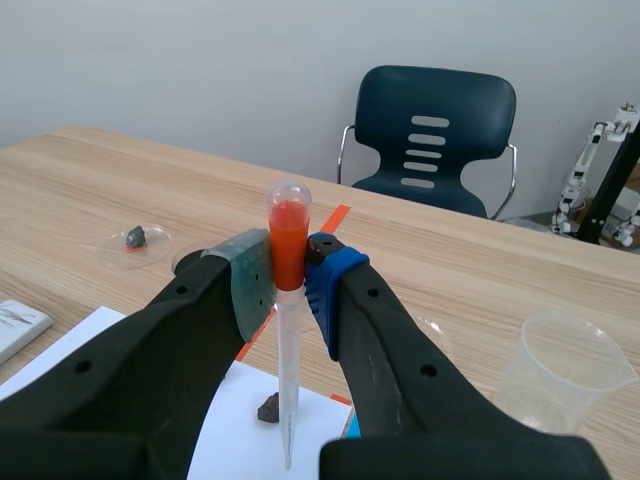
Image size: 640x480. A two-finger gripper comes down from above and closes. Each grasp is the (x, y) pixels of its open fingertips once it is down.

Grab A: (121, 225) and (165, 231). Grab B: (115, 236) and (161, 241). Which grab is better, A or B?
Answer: B

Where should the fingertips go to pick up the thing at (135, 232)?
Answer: [[118, 245], [153, 236]]

